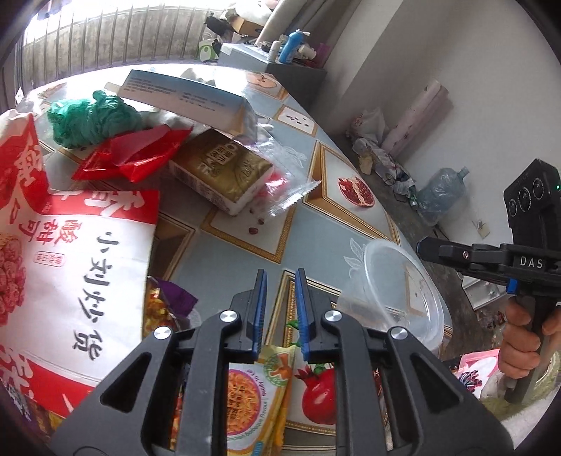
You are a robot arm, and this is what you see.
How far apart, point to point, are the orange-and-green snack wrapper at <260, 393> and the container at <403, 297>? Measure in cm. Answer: 17.0 centimetres.
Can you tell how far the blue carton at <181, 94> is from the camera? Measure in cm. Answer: 13.4 centimetres.
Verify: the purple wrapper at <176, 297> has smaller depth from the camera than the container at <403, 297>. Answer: Yep.
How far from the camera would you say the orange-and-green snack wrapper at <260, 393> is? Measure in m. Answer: 0.094 metres.
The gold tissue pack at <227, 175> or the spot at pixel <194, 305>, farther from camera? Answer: The gold tissue pack at <227, 175>.
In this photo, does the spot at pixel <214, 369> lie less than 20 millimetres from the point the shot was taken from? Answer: Nope.
